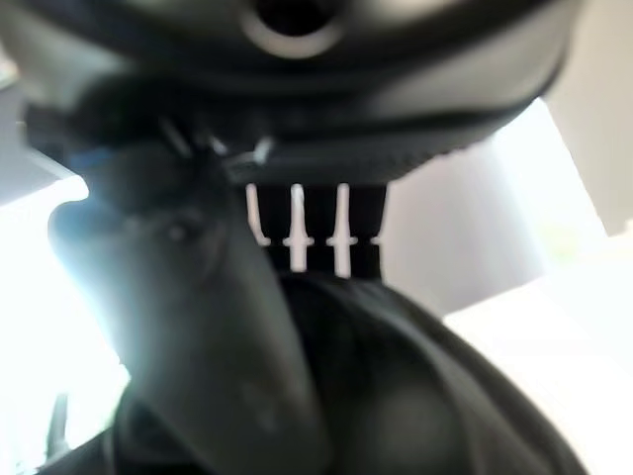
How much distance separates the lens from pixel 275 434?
2.42 inches

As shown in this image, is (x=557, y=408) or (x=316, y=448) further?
(x=557, y=408)

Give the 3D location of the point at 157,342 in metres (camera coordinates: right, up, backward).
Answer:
(-0.032, -0.019, -0.060)

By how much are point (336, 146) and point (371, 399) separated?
0.183 ft

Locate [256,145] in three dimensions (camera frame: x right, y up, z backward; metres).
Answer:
(-0.012, 0.021, -0.062)

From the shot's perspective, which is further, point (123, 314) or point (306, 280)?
point (306, 280)

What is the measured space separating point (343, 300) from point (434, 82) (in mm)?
55

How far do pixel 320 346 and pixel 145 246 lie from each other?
0.151ft

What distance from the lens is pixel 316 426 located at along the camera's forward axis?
0.063 m

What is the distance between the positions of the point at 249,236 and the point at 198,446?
0.045 meters

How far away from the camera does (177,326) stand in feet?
0.197

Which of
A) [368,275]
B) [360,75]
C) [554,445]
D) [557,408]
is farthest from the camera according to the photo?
[557,408]

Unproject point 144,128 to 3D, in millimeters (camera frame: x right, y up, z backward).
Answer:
(-32, 22, -56)

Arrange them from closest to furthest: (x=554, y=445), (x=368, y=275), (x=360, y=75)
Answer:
1. (x=360, y=75)
2. (x=554, y=445)
3. (x=368, y=275)

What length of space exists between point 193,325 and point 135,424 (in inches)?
1.21

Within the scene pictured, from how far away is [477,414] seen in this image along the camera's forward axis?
6.5 centimetres

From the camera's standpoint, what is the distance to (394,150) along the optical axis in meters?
0.068

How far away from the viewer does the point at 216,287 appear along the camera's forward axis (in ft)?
0.197

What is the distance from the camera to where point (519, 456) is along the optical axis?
2.77 inches

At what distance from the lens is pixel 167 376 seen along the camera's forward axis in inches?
2.42

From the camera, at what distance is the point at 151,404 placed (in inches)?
2.46

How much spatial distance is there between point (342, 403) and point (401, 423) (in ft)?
0.041
